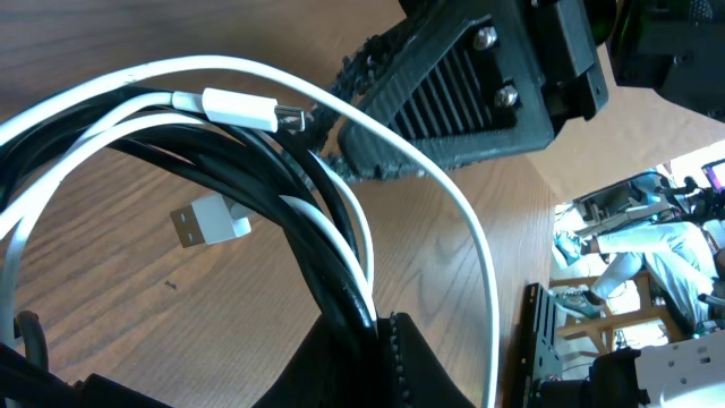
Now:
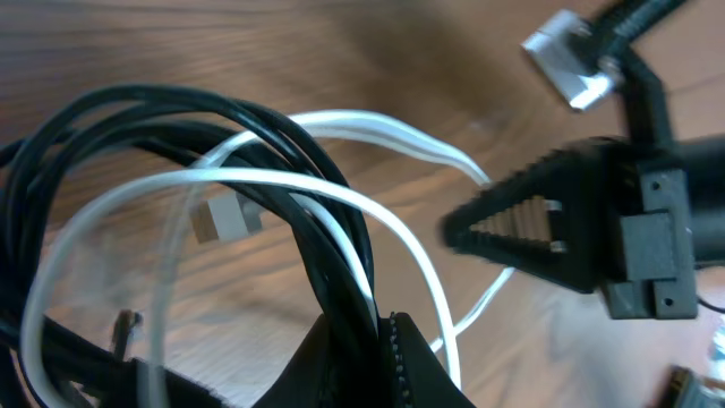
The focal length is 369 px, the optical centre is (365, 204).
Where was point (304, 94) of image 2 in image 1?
hidden
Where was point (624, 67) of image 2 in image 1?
moved
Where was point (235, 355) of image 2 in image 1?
out of view
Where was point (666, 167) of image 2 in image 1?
moved
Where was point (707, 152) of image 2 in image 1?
moved
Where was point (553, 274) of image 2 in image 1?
moved
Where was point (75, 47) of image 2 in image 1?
out of view
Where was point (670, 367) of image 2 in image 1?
[525, 287]
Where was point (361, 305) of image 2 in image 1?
moved
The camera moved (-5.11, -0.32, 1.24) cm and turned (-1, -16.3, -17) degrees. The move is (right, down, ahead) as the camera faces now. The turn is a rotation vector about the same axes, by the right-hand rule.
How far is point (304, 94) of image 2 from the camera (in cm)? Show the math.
In image 1: hidden, so can't triangulate
Depth by eye ≈ 30.1 cm
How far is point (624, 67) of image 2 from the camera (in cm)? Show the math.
In image 1: it moved, so can't triangulate
Depth by eye ≈ 15.3 cm
